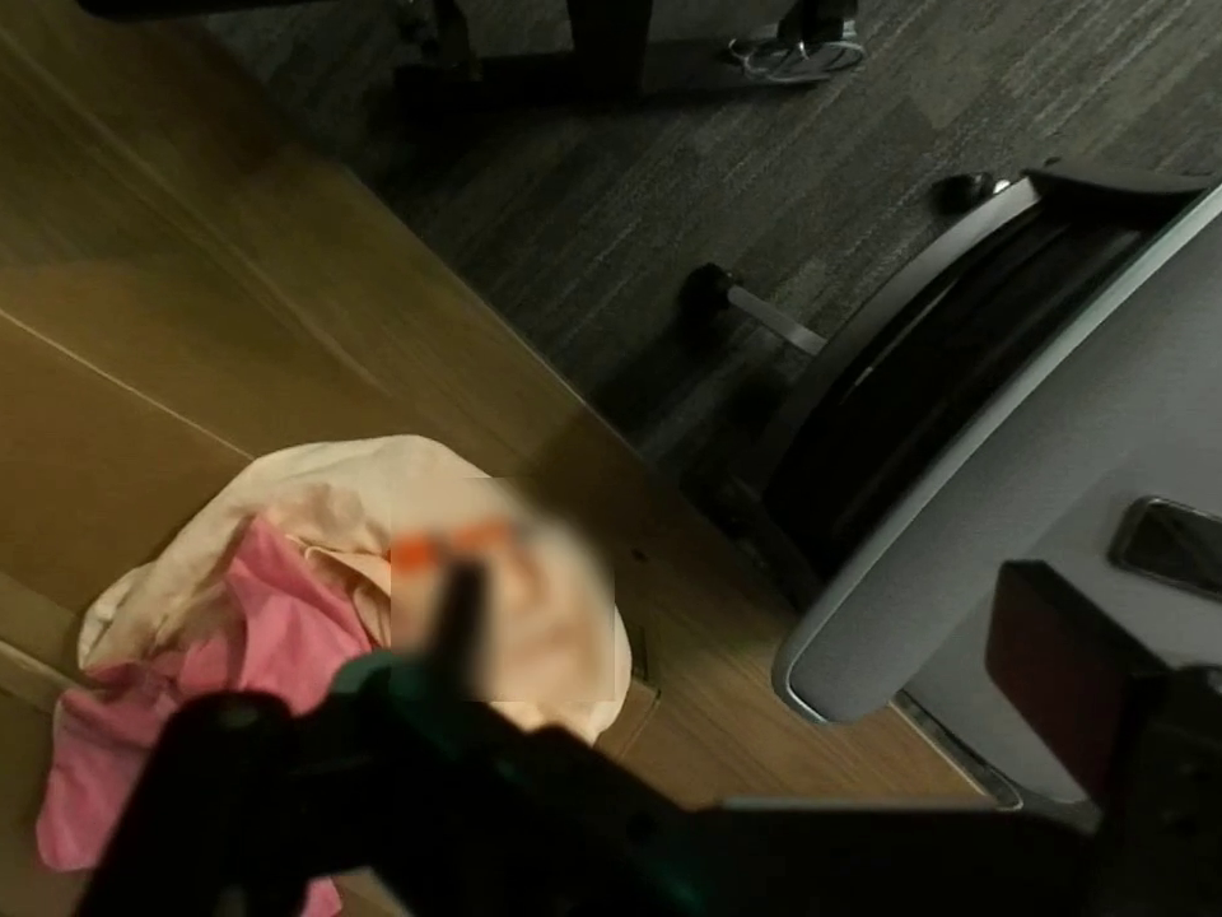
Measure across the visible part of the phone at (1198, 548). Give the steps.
Physical size ≈ 7.7 cm
Edge pixels: (1185, 589), (1210, 515)
Size in pixels = √((1210 − 1185)² + (589 − 515)²) = 78 px
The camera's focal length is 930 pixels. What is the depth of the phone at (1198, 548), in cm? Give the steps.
Depth = focal length × physical size ÷ size in pixels = 930 × 7.7 ÷ 78 = 91.8 cm
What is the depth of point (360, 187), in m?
0.735
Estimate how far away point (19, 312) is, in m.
0.510
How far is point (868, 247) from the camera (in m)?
1.432
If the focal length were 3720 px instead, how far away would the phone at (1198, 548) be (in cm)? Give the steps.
Depth = focal length × physical size ÷ size in pixels = 3720 × 7.7 ÷ 78 = 367.2 cm
